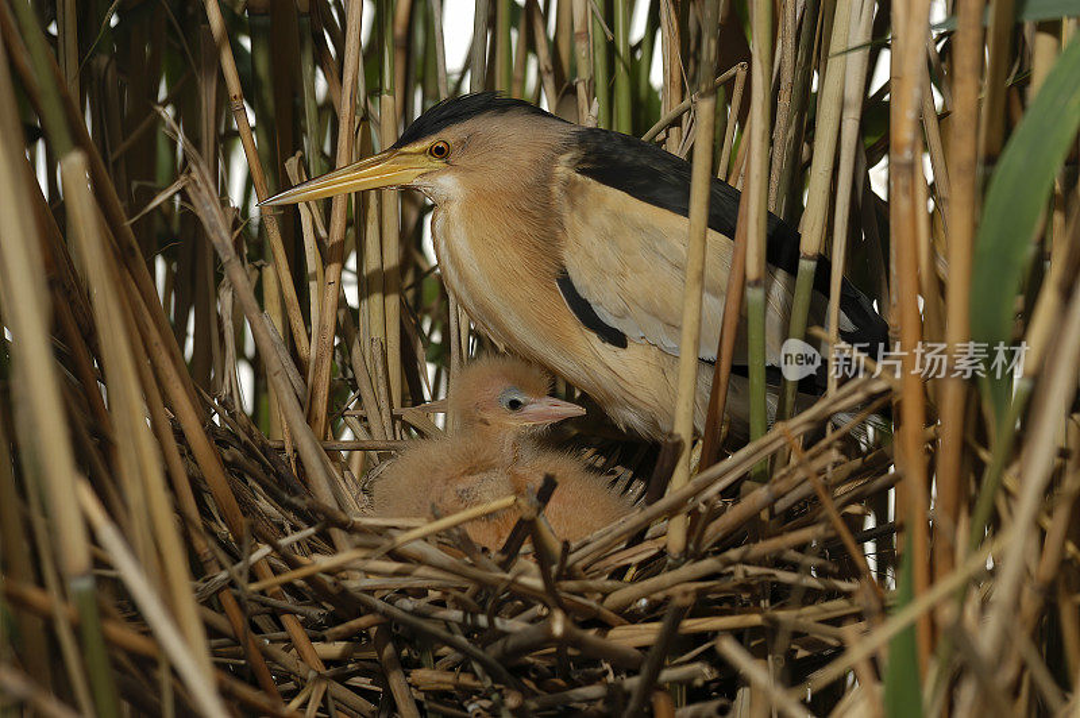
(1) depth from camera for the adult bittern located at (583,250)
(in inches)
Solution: Its depth is about 23.4 inches.
